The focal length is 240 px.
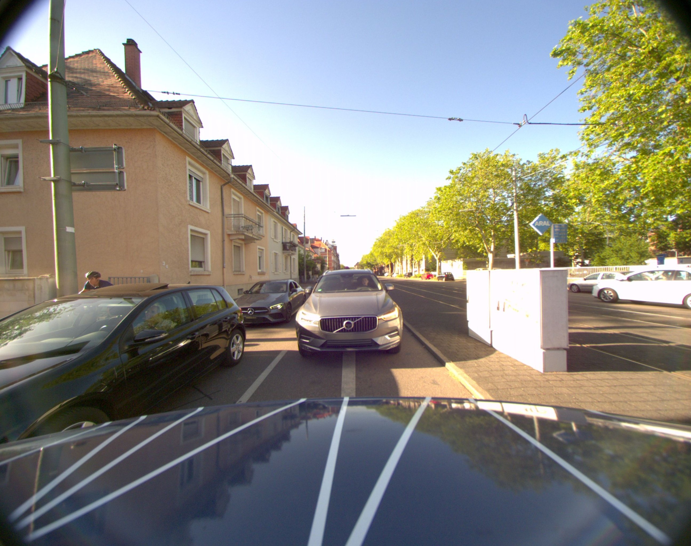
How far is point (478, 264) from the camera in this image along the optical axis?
43.6 m

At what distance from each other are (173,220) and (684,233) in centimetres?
6274

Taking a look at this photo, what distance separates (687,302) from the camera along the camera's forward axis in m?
7.91

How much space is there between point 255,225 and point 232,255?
15.4 ft

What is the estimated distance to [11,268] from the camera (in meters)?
9.60

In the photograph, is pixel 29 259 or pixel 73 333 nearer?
pixel 73 333

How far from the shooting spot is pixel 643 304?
8948 mm

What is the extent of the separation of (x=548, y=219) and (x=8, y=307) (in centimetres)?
3347

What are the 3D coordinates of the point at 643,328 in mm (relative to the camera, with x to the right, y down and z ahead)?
(7337, 1307, 5995)

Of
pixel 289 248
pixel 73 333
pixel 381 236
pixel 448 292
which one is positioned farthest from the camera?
pixel 381 236

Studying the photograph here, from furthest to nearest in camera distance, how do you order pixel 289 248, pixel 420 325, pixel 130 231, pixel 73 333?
pixel 289 248 > pixel 130 231 > pixel 420 325 > pixel 73 333

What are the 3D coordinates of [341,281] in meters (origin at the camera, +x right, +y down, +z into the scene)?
(-0.12, 0.13, 5.70)

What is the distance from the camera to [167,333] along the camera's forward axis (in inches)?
121

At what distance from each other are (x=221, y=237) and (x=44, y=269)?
262 inches

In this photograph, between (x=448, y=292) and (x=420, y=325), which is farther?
(x=448, y=292)

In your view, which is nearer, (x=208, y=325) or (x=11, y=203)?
(x=208, y=325)

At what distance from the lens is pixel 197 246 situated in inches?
473

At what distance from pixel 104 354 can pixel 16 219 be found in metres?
12.8

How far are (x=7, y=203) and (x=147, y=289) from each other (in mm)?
6412

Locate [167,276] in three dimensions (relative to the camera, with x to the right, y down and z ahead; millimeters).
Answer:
(-7191, 39, 9749)

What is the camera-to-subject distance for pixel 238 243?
52.5 feet

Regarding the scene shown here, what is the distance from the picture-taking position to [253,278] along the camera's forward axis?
18.4 metres

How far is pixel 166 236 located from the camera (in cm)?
974
